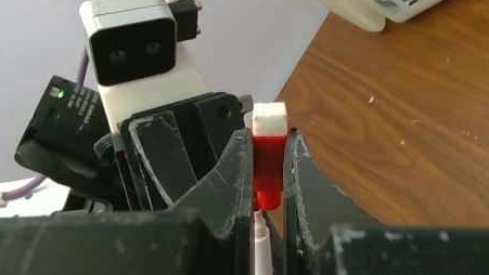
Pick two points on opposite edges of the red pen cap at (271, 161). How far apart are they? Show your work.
True span: about 3.5 cm
Opposite edges: (268, 103), (274, 209)
Apparent span = sqrt((274 - 268)^2 + (209 - 103)^2) = 106 px
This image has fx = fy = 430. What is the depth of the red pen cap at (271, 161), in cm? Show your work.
Distance = focal length * true span / apparent span = 430 * 3.5 / 106 = 14.2 cm
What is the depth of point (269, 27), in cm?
72.8
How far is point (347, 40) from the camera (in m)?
0.644
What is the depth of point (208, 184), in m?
0.096
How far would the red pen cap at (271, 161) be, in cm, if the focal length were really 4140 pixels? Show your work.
Distance = focal length * true span / apparent span = 4140 * 3.5 / 106 = 136.7 cm
